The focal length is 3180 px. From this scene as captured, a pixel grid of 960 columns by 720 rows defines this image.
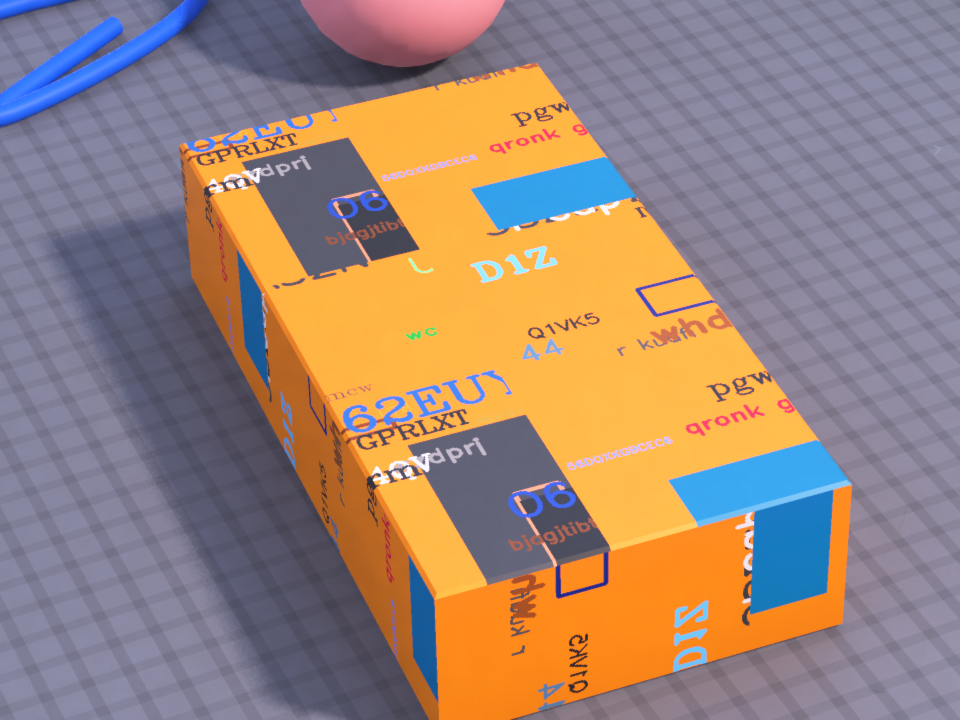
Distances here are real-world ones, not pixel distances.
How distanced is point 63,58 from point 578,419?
0.757 ft

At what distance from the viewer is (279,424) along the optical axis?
69.1 cm

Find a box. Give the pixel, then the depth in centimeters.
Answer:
[511, 397], 64.5 centimeters

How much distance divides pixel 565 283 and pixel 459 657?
0.100 m

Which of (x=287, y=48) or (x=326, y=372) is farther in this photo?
(x=287, y=48)

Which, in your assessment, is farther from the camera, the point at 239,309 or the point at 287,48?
the point at 287,48

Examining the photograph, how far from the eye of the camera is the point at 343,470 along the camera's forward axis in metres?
0.644

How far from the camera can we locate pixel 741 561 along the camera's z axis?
24.56 inches

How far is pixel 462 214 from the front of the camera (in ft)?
2.282

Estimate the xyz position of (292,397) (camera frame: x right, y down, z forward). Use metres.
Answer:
(-0.040, 0.008, 0.672)

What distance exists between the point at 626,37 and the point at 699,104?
36 millimetres

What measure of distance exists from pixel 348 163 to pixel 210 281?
0.141 feet

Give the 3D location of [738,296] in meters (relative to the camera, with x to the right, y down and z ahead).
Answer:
(0.060, -0.015, 0.734)

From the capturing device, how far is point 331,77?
81.0 cm

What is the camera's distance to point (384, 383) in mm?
649

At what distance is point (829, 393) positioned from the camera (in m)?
0.706

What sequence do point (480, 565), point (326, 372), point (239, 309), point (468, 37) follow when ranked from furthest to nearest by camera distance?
1. point (468, 37)
2. point (239, 309)
3. point (326, 372)
4. point (480, 565)

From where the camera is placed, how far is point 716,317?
2.181ft
